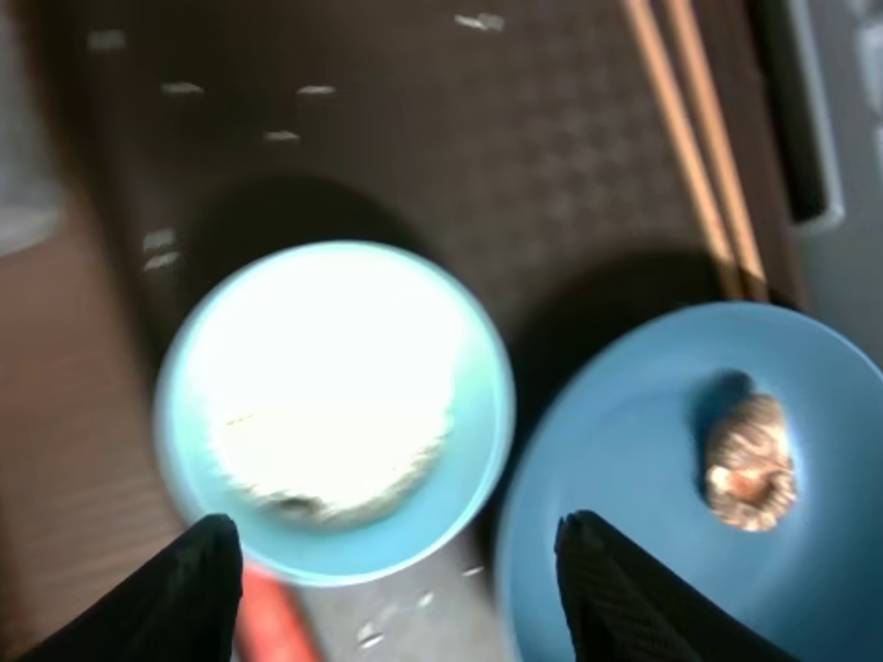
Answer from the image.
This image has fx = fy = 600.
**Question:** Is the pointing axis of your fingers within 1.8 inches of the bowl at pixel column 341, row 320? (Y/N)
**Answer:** Y.

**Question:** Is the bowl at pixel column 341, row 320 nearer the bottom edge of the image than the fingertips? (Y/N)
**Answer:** N.

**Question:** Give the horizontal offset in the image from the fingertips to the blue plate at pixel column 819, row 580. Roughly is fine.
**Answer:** Maybe 8 inches right.

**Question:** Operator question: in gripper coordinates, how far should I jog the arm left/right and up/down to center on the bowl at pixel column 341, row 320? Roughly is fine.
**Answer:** It's 1 inch left and 1 inch down in the gripper's frame.

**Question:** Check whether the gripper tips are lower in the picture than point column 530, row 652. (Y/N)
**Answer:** N.

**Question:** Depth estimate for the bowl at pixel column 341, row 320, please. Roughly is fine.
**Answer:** Estimated at 9 inches.

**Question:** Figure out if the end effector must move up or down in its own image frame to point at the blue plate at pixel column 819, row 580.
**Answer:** Down from the camera's view.

